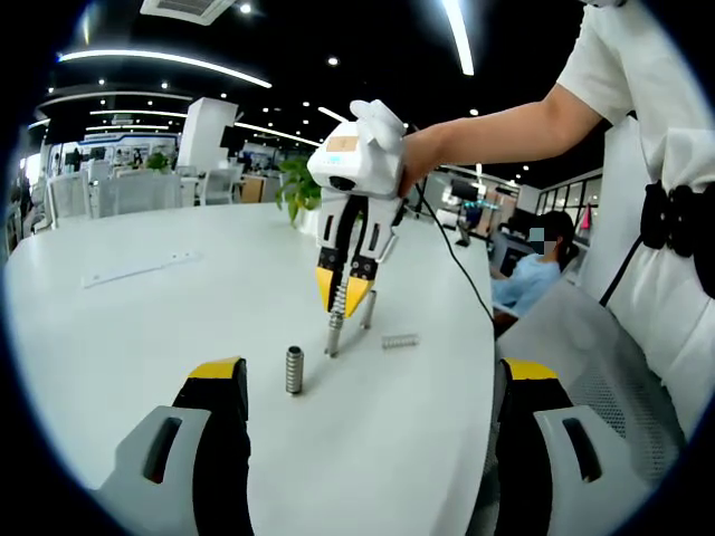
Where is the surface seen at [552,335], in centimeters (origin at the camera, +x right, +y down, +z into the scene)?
(25.7, 10.3, 23.8)

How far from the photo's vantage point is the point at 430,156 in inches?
9.13

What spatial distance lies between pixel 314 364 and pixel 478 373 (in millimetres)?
218

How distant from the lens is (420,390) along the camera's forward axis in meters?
0.233

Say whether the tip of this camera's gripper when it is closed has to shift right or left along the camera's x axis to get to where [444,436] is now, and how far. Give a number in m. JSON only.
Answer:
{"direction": "right", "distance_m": 0.072}

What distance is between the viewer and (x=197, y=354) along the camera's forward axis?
7.76 inches

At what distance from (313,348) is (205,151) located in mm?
5997

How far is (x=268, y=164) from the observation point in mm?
5627

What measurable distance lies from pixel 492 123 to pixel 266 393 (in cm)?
37.8

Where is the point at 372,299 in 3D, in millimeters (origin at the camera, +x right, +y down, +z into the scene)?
(9, 53, 321)

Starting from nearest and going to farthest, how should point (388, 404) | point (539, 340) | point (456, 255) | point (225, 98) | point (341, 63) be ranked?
point (388, 404) < point (539, 340) < point (456, 255) < point (341, 63) < point (225, 98)

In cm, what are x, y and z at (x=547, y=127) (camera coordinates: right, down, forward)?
(22.2, -16.3, 18.9)

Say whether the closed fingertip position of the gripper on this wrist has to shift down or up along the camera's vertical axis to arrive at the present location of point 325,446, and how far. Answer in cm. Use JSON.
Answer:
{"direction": "down", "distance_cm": 9.5}

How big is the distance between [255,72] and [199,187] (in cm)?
266.3

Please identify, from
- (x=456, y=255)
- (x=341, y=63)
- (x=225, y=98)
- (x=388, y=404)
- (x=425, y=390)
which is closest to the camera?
(x=388, y=404)

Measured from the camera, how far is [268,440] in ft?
0.456

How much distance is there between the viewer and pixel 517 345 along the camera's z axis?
29.6cm

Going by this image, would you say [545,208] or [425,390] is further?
[545,208]

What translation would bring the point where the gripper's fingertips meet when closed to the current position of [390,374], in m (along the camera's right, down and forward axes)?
(0.025, 0.074, 0.137)

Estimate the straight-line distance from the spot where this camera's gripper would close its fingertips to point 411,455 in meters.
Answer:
0.122

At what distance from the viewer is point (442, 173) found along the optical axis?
18.229 ft

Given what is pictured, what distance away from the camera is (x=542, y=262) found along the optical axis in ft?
2.944

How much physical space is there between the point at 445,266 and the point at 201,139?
5951mm

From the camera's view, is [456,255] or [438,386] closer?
[438,386]

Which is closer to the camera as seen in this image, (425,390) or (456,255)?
(425,390)

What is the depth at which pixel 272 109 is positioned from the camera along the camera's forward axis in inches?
189.72

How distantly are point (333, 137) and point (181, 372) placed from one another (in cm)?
26.6
